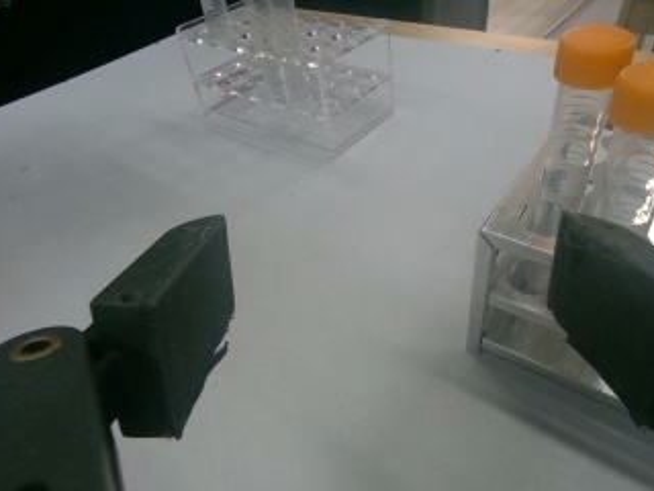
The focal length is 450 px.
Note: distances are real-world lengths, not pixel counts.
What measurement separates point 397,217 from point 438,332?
87mm

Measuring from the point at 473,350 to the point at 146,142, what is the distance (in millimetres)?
319

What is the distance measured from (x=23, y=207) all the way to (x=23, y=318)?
0.389 feet

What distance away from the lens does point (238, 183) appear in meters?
0.32

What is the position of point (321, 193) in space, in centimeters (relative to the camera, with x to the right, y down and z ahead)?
(-0.3, -3.5, 30.1)

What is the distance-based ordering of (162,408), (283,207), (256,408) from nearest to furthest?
(162,408) < (256,408) < (283,207)

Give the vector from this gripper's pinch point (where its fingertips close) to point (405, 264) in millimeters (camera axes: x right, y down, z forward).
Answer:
(27, 4, 131)

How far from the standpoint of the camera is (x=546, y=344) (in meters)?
0.18

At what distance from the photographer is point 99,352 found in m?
0.07

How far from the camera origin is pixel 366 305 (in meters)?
0.23

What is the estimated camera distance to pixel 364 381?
0.20 metres

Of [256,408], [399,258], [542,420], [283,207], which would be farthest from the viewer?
[283,207]

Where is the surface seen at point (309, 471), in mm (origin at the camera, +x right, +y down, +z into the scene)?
(-6, 87, 171)

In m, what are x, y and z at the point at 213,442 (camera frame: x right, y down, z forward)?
(-0.046, 0.081, 0.186)

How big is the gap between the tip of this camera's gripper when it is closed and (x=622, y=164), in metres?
0.07

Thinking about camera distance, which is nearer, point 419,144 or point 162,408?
point 162,408

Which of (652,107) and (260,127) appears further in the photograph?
(260,127)

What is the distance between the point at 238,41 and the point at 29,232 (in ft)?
0.64

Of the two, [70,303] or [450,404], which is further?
[70,303]

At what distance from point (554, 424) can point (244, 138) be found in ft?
0.98

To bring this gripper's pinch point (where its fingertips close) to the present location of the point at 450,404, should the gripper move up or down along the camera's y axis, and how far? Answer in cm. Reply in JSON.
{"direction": "down", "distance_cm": 6.0}

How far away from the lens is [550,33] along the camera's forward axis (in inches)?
86.57

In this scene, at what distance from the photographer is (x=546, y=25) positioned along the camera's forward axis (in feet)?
7.54

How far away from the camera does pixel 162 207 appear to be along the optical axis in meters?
0.31

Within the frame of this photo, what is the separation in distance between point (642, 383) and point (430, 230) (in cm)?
19.1

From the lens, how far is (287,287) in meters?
0.24

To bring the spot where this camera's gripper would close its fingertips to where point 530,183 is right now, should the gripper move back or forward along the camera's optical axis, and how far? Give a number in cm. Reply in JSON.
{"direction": "forward", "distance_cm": 5.3}
